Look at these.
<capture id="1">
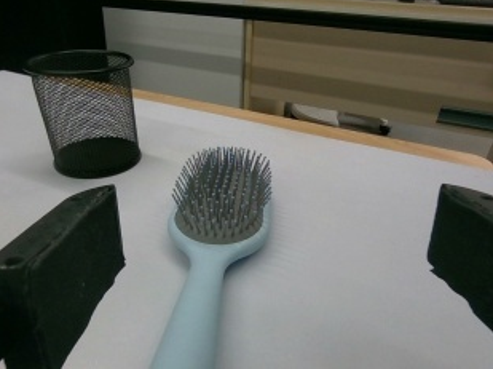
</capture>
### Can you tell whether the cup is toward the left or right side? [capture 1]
Left

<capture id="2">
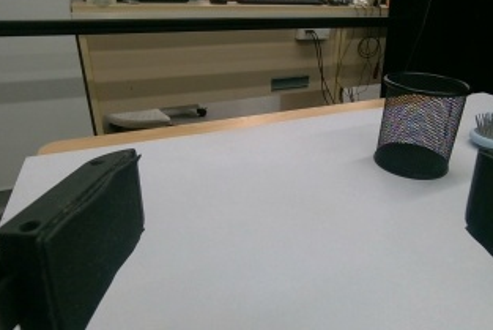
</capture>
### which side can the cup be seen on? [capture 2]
Right

